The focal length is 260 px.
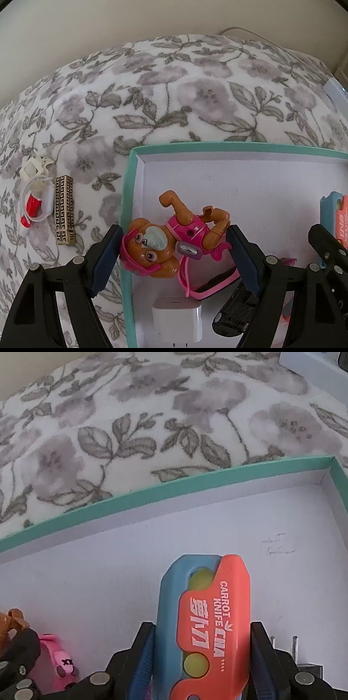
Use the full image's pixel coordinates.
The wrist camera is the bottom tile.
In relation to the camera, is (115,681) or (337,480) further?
(337,480)

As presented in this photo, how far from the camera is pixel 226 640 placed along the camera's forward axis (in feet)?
0.313

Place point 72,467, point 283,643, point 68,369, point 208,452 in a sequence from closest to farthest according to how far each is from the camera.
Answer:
point 283,643
point 208,452
point 72,467
point 68,369

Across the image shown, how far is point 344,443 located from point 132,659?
21.4cm

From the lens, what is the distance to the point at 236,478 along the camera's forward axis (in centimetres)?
15.3

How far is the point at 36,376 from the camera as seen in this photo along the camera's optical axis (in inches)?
13.26

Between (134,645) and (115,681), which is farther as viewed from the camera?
(134,645)

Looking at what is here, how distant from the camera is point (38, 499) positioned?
0.213 meters

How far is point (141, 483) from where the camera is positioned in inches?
7.66

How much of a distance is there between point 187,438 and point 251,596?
130mm

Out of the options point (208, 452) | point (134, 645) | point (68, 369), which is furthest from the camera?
point (68, 369)

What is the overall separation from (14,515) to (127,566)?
13.4 cm

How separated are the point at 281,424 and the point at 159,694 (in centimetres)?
20.6

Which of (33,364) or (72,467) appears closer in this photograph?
(72,467)

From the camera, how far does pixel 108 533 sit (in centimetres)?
17.9

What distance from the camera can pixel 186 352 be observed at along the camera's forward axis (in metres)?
0.260

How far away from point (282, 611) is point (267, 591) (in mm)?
15

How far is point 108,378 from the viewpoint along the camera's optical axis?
0.869 feet

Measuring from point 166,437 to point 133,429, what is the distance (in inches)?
1.27

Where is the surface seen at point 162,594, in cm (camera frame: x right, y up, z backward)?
(-0.5, -3.0, -11.4)

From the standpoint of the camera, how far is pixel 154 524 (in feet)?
0.572

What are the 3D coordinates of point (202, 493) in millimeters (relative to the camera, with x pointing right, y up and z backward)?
(17, 20, -163)

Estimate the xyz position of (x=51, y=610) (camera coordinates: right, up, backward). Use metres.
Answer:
(-0.090, -0.057, -0.167)
